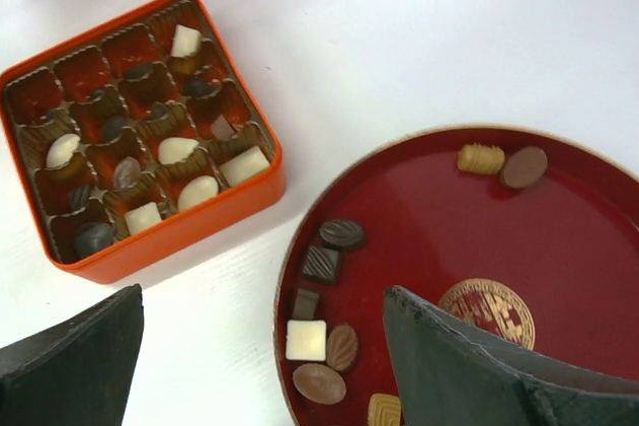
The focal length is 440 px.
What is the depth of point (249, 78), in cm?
39.1
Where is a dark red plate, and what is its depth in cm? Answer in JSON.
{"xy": [609, 254], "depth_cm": 31.9}
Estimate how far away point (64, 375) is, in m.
0.09
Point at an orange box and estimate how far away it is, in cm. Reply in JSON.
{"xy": [143, 259], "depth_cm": 33.4}
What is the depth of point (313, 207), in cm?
32.4
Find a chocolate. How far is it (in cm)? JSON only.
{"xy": [178, 150], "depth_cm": 35.2}
